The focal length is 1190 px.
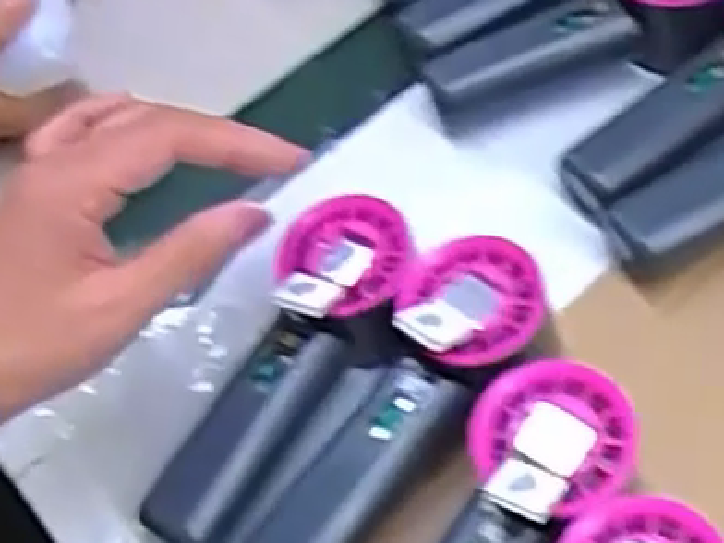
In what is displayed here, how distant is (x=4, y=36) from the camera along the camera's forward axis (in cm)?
55.0

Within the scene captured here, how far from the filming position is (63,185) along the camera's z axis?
1.365ft

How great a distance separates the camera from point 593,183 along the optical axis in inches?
20.34

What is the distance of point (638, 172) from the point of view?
518 millimetres

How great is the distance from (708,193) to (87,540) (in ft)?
0.95

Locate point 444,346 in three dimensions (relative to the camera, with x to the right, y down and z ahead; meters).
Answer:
(0.031, 0.028, 0.442)

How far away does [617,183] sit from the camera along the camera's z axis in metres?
0.52

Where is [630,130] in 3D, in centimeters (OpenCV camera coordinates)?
(12.2, -6.4, 53.6)

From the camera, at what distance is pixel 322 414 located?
46.7 cm

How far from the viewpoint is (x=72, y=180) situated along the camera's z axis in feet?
1.37

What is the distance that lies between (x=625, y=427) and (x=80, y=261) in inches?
7.84

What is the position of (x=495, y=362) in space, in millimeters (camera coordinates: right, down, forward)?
(50, 34, 442)

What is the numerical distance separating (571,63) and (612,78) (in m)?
0.02

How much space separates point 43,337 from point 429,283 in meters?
0.15

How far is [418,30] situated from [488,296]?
0.18 meters

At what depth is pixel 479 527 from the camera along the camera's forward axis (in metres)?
0.42

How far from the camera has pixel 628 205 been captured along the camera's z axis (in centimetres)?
51.0
